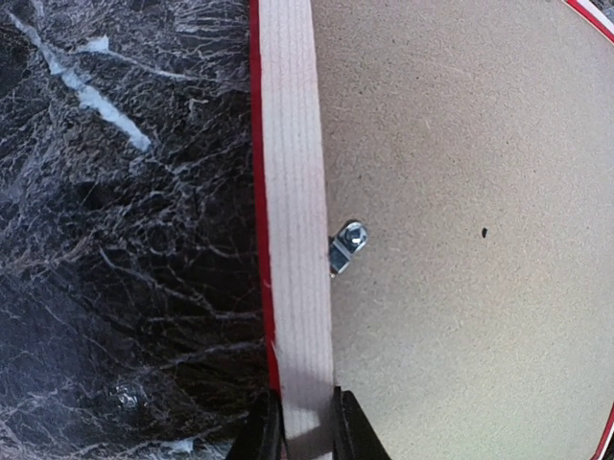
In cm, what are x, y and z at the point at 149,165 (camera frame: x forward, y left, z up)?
(9.0, 4.4, 2.0)

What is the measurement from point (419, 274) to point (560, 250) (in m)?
0.087

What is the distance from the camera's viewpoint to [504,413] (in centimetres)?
12.1

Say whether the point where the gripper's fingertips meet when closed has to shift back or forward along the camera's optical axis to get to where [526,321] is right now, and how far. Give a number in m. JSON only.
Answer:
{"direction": "forward", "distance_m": 0.027}

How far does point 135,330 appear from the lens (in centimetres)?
9.0

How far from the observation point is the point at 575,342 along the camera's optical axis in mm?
132

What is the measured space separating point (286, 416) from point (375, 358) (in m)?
0.037

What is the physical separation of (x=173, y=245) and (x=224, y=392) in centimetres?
5.1

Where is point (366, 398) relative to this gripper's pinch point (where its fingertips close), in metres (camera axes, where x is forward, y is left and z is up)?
(0.011, -0.021, -0.004)

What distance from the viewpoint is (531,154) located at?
0.378 ft

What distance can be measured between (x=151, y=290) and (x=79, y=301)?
25 millimetres

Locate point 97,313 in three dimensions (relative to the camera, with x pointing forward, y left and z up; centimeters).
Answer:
(8.7, 6.2, -2.6)

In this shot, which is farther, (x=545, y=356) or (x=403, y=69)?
(x=545, y=356)

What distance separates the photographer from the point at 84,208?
8.5 cm

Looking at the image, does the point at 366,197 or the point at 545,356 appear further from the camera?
the point at 545,356

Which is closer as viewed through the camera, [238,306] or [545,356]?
[238,306]

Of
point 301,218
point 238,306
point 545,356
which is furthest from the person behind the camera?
point 545,356

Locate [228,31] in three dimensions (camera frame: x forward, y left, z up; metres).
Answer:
(0.094, 0.023, 0.066)

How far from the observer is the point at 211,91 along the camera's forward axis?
0.094 metres

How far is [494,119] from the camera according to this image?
0.110 metres

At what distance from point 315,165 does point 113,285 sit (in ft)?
0.225

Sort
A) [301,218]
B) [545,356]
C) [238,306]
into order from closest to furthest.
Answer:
[301,218] < [238,306] < [545,356]

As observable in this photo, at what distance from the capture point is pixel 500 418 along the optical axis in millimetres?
121

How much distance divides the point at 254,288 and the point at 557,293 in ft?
0.467

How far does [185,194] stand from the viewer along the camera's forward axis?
0.093 metres

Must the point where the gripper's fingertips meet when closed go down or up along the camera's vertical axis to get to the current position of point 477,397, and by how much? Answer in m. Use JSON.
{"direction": "down", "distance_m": 0.018}

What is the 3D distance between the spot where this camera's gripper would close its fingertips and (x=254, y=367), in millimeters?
21
